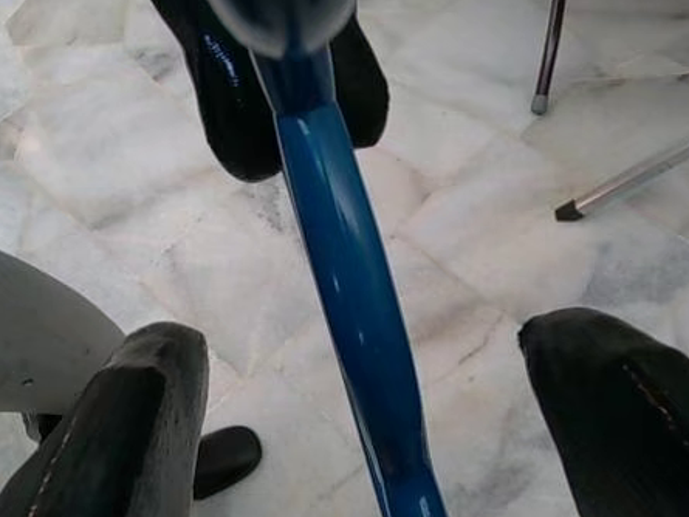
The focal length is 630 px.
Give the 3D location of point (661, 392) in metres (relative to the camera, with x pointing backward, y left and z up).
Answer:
(-0.071, -0.036, -0.015)

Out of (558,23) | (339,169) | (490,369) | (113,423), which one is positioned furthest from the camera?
(558,23)

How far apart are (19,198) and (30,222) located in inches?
2.19

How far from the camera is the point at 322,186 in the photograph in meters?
0.10

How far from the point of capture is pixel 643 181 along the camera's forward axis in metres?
0.88

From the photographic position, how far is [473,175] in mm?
995

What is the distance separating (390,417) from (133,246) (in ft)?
2.94

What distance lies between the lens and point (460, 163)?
1.01 m

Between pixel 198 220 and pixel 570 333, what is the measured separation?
0.91 m

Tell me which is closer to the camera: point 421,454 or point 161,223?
point 421,454

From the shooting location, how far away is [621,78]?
1.09 m

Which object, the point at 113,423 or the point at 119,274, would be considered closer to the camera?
the point at 113,423

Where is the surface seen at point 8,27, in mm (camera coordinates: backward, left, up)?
(-1221, 678, 467)

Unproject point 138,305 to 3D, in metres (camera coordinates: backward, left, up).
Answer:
(-0.886, 0.301, -0.069)

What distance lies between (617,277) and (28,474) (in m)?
0.93

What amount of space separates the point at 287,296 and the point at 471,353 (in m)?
0.27

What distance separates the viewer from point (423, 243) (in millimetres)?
933

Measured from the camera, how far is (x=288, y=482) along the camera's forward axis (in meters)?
0.75

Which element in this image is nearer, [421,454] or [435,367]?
[421,454]

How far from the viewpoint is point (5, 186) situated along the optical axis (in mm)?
1005

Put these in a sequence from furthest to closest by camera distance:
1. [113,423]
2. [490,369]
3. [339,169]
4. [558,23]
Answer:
[558,23]
[490,369]
[339,169]
[113,423]

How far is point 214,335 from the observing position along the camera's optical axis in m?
0.86

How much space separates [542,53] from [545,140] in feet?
0.68
